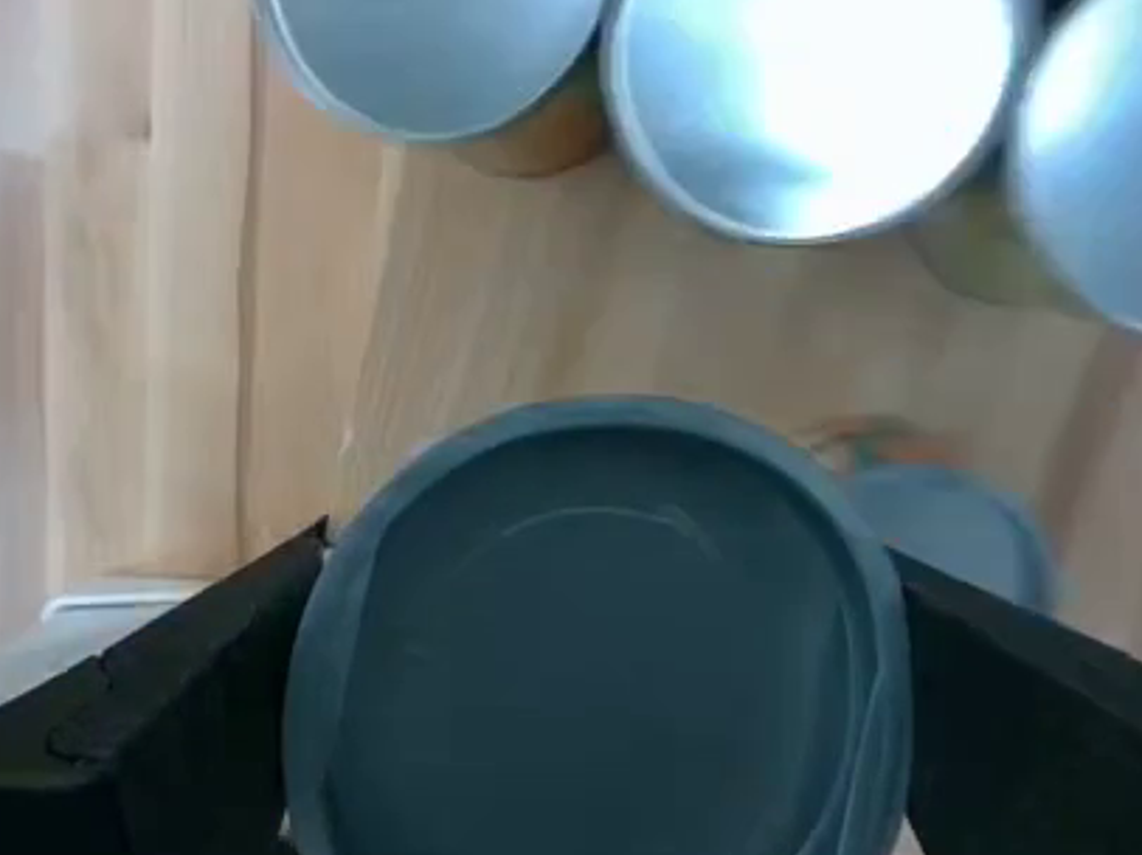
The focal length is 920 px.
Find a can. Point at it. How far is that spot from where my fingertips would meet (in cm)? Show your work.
Where the fingertips would meet: pixel (588, 581), depth ≈ 11.0 cm
Can: pixel (428, 7), depth ≈ 16.4 cm
Forward = object depth - fingertip depth = 16.4 - 11.0 = 5.4 cm
Right of the fingertips ≈ -2.4 cm
Down from the fingertips ≈ -9.4 cm
Distance = sqrt(forward^2 + right^2 + down^2) = sqrt(5.4^2 + (-2.4)^2 + (-9.4)^2) = 11.1 cm
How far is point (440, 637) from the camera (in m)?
0.10
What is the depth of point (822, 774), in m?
0.10
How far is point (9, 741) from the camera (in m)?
0.06
